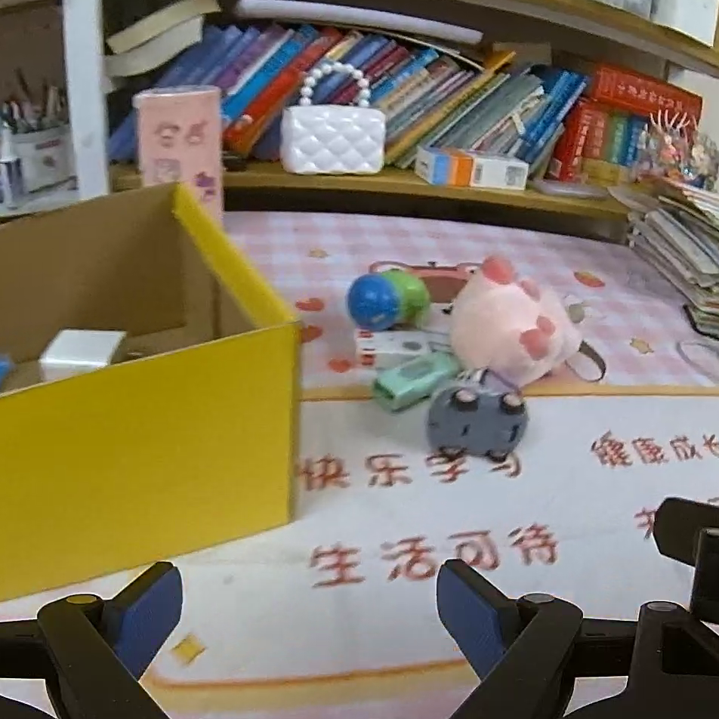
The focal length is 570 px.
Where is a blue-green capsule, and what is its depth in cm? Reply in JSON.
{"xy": [384, 296], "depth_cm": 38.3}
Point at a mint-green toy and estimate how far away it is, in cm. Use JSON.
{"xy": [415, 379], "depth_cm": 35.4}
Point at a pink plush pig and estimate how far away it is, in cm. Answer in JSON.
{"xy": [516, 334], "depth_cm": 33.4}
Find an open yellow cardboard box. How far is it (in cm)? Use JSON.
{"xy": [29, 458], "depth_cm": 19.1}
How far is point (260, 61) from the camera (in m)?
0.583
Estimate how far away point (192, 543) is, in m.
0.261
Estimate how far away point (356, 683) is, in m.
0.221
